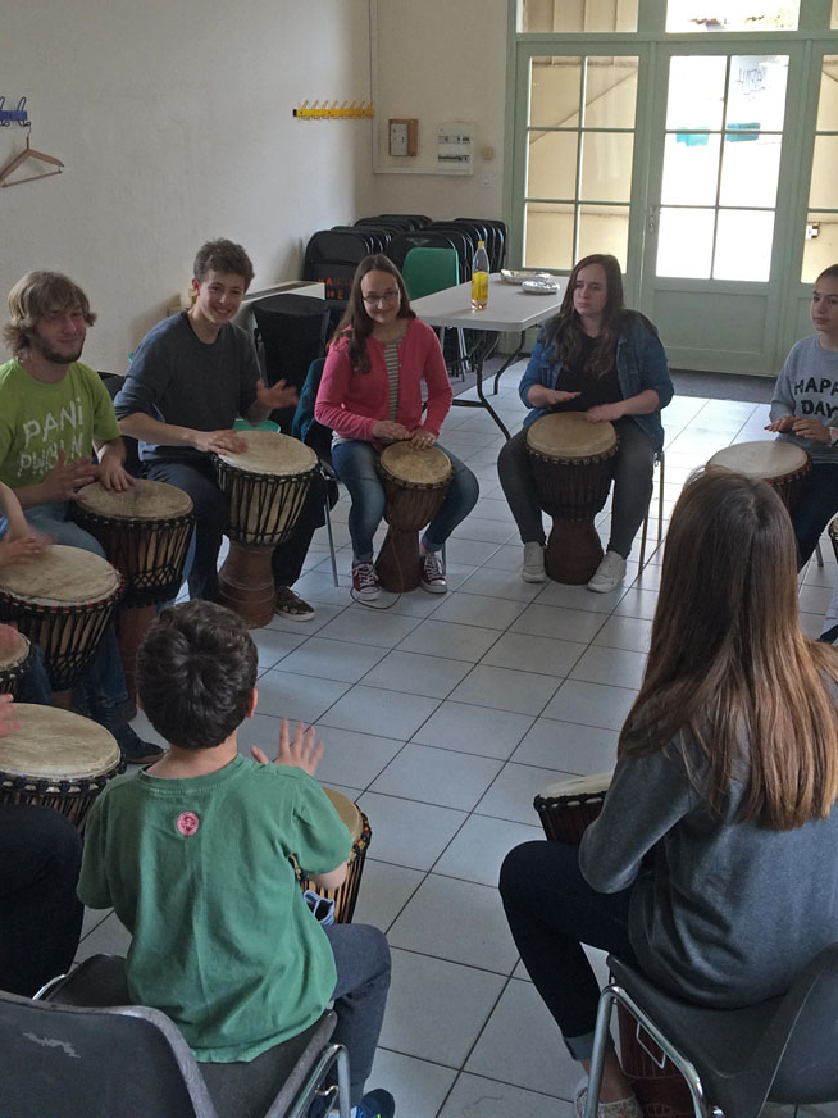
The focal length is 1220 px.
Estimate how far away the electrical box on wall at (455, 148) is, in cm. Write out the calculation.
Edges: (455, 121), (455, 174)
Physical size ≈ 35.1 cm
Size in the image = 174 - 121 = 53 px
Depth = focal length × physical size / size in the image = 1220 × 35.1 / 53 = 808.0 cm
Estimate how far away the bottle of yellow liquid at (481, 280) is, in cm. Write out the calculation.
Edges: (482, 241), (478, 310)
Physical size ≈ 30.8 cm
Size in the image = √((482 - 478)² + (310 - 241)²) = 69 px
Depth = focal length × physical size / size in the image = 1220 × 30.8 / 69 = 544.6 cm
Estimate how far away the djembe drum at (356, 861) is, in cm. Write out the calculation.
Edges: (359, 807), (333, 920)
Physical size ≈ 18.9 cm
Size in the image = √((359 - 333)² + (920 - 807)²) = 116 px
Depth = focal length × physical size / size in the image = 1220 × 18.9 / 116 = 198.8 cm
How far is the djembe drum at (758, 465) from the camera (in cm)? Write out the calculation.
Edges: (709, 459), (794, 505)
Physical size ≈ 30.6 cm
Size in the image = √((794 - 709)² + (505 - 459)²) = 97 px
Depth = focal length × physical size / size in the image = 1220 × 30.6 / 97 = 384.9 cm
